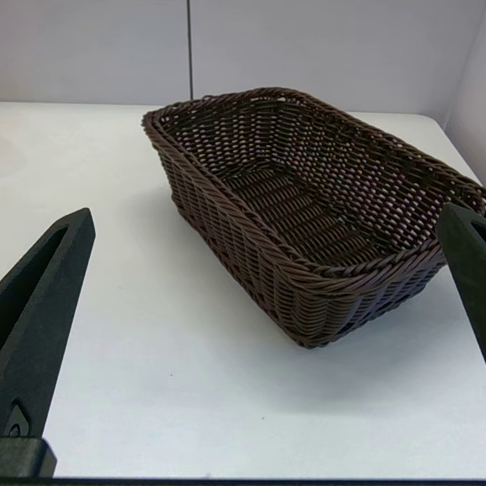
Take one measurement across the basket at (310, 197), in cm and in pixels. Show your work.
Physical size ≈ 19.1 cm
Opposite edges: (219, 259), (370, 125)
Size in pixels = √((370 − 219)² + (259 − 125)²) = 202 px
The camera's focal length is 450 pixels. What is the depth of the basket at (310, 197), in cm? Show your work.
Depth = focal length × physical size / size in pixels = 450 × 19.1 / 202 = 42.5 cm
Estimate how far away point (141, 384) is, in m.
0.306
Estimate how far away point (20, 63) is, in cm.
64.9
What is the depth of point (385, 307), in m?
0.338
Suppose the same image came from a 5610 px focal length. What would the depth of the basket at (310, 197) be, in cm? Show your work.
Depth = focal length × physical size / size in pixels = 5610 × 19.1 / 202 = 530.5 cm
